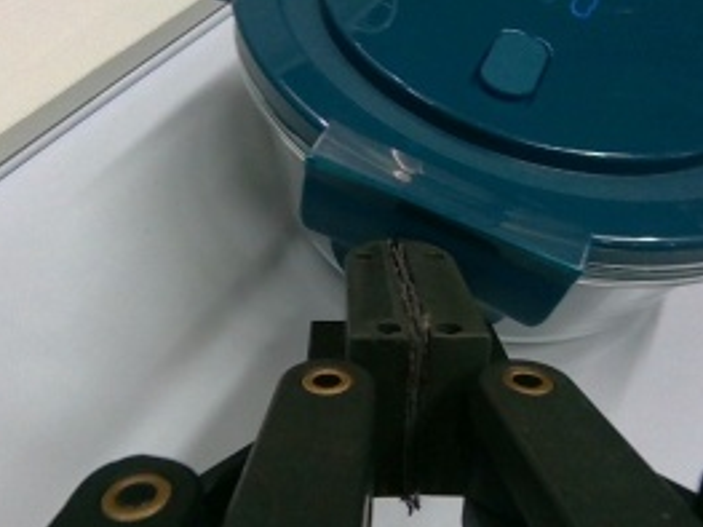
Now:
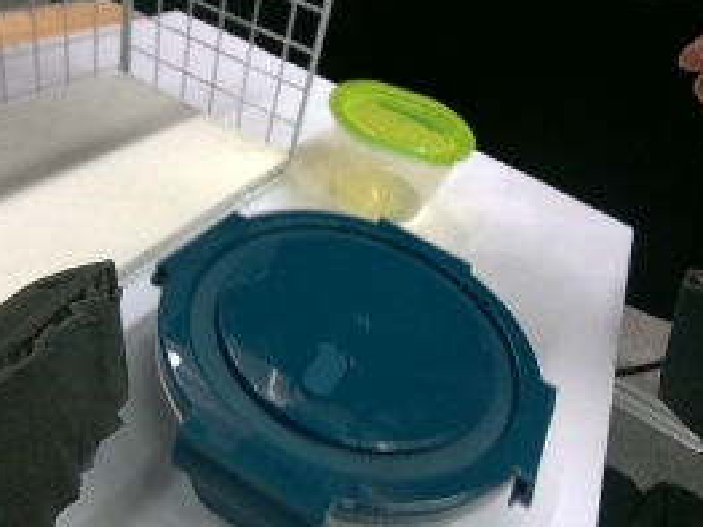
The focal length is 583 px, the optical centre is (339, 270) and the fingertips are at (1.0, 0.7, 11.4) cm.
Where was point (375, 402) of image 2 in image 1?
[604, 100]
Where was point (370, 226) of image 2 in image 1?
out of view
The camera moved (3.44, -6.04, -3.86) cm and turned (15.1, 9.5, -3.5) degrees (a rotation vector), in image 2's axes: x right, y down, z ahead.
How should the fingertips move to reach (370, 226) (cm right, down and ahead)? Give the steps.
Match in image 1: out of view, so can't triangulate
Depth by eye ≈ 27.0 cm
Right of the camera = (x − centre x) × depth / focal length = (370 − 339) × 27.0 / 583 = 1.4 cm
Down from the camera = (y − centre y) × depth / focal length = (226 − 270) × 27.0 / 583 = -2.0 cm
Offset = (right, down, depth) − fingertips = (1.4, -2.0, 27.0) − (1.0, 0.7, 11.4) = (0.4, -2.7, 15.6) cm
Would the fingertips close on that exact spot? no
